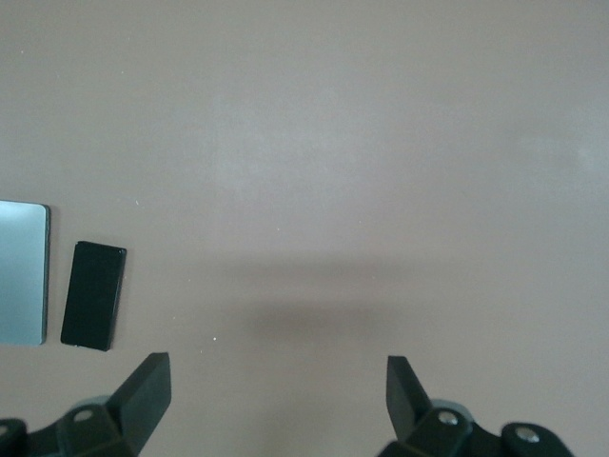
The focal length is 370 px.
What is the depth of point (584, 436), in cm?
59.2
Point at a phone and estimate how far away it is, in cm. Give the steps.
Location: (93, 296)
Endpoints: (85, 347), (101, 244)
Apparent size = sqrt((101 - 85)**2 + (347 - 244)**2) = 104 px
Physical size ~ 15.9 cm
Distance = focal length * physical size / apparent size = 370 * 15.9 / 104 = 56.6 cm
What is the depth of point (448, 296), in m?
0.57
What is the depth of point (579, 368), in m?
0.58
